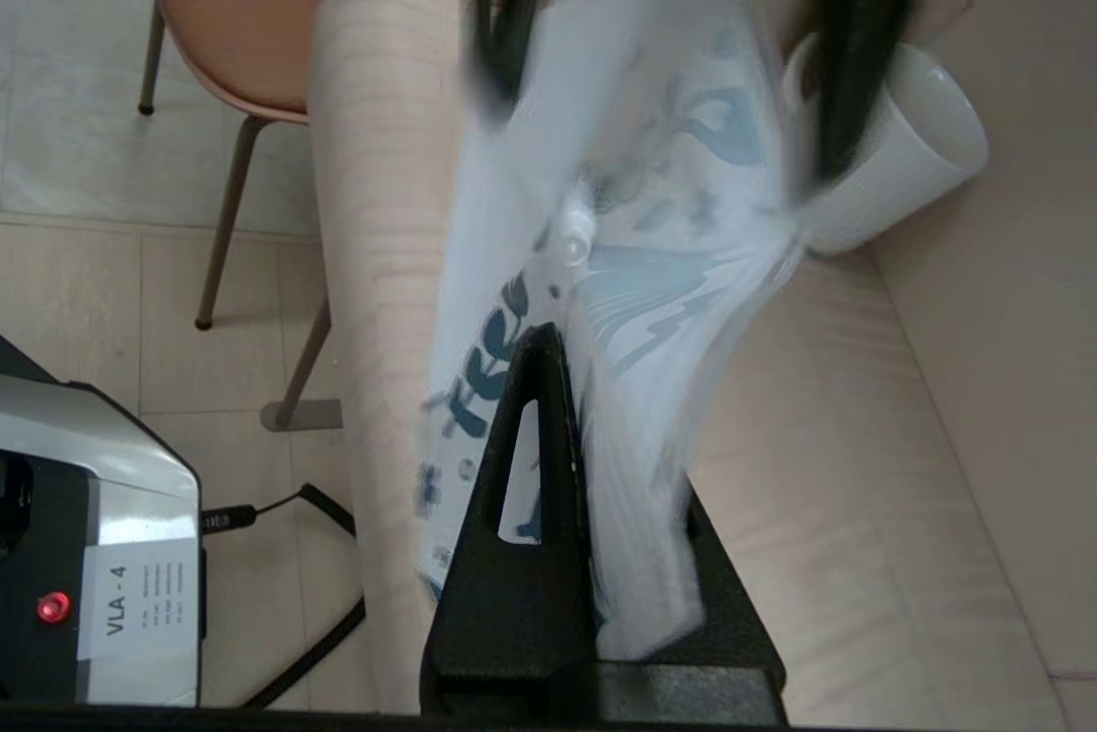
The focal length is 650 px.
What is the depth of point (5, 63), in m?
1.044
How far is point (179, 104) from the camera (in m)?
1.137
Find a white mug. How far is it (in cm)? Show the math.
Pixel: (924, 148)
Endpoints: (862, 242), (955, 81)
Size in the image = sqrt((955 - 862)^2 + (242 - 81)^2) = 186 px
Real size ≈ 10.5 cm
Depth = focal length * real size / size in the image = 650 * 10.5 / 186 = 36.7 cm
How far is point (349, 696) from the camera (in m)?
0.863
